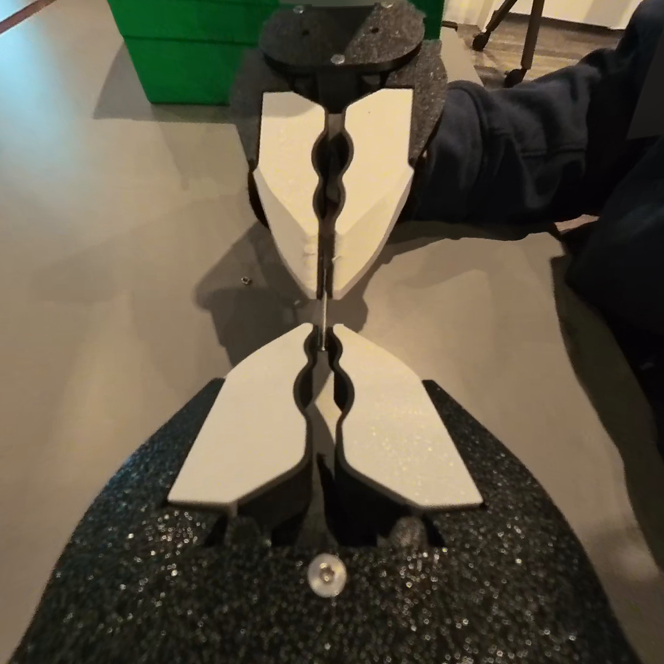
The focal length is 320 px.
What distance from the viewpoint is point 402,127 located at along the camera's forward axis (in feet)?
0.43

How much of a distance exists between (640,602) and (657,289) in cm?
14.8

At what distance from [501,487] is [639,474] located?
0.545ft

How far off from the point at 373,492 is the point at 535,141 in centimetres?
27.7

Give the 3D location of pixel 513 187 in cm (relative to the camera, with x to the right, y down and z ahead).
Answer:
(13.5, -10.7, 25.2)

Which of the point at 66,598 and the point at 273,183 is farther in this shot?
the point at 273,183

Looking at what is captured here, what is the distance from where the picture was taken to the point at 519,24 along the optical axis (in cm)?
307.3

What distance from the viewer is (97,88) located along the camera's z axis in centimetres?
33.7

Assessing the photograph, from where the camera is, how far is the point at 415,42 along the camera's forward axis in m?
0.14

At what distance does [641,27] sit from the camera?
0.732ft

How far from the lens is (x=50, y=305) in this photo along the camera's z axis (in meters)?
0.19

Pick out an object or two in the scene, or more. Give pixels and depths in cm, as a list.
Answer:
- smooth grey table (42,256): 20.5 cm

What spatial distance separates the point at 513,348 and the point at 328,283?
0.486 feet

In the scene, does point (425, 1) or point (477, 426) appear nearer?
point (477, 426)

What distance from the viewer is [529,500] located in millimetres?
64

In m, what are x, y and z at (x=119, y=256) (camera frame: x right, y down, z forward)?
(-0.141, -0.050, 0.213)

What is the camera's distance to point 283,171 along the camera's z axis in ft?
0.42
